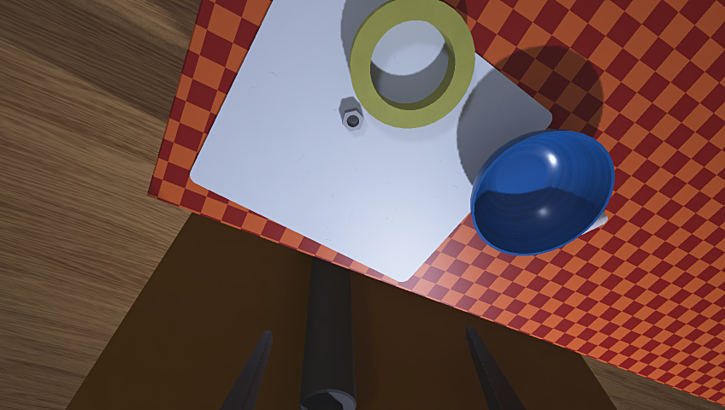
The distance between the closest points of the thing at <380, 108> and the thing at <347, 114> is 1 cm.
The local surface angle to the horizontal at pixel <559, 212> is 56°.
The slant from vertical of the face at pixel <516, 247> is 15°.
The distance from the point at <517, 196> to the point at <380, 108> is 20 cm.
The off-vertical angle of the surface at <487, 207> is 45°.
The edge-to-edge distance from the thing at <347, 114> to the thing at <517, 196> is 12 cm.
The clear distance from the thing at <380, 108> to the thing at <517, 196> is 6 cm.
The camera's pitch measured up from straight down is 30°.
